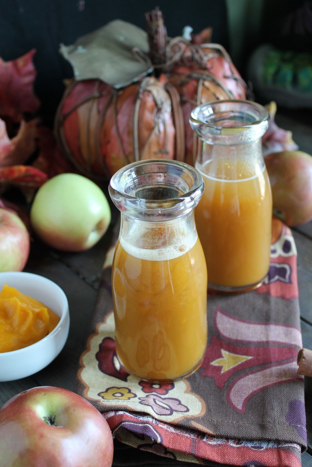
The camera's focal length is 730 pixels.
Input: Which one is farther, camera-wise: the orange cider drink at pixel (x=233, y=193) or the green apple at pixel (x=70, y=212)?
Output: The green apple, it's more distant.
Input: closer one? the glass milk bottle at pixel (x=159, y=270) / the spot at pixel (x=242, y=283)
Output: I'd say the glass milk bottle at pixel (x=159, y=270).
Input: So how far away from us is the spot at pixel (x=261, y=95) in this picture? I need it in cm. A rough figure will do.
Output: The depth is 92 cm.
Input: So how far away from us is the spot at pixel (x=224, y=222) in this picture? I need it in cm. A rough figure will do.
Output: Approximately 53 cm.
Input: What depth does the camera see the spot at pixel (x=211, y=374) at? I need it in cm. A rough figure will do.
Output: I'd estimate 50 cm.
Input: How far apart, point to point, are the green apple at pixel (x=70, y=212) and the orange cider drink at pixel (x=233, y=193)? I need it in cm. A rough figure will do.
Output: 16 cm or so.
